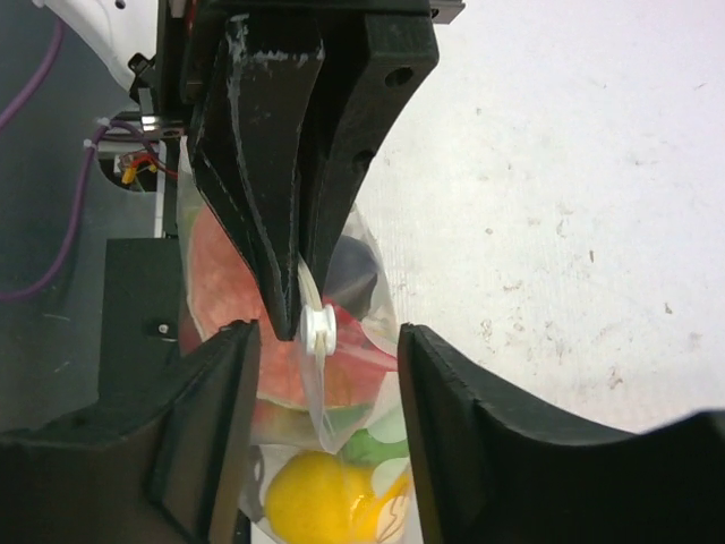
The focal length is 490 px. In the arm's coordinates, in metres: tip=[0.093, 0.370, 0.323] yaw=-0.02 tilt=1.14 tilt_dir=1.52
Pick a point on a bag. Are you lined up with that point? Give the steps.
Bag: at (325, 493)
Spot straight below the gripper: (325, 335)
Error right in the image ≈ 0.006 m
Error up in the image ≈ -0.068 m
Image right, in the arm's axes = (cos(yaw), sin(yaw)) = (cos(-0.02), sin(-0.02)) = (1.000, -0.020)
Image up, in the arm's axes = (-sin(yaw), cos(yaw)) = (0.020, 1.000)
Move = error right × image right + error up × image up = 0.006 × (1.000, -0.020) + (-0.068) × (0.020, 1.000) = (0.005, -0.068) m
Goal = tip + move = (0.093, 0.370) + (0.005, -0.068) = (0.098, 0.302) m
Distance to move = √(0.005² + (-0.068)²) = 0.068 m
Lined up (within 0.02 m)? 0.068 ≥ 0.02, so no
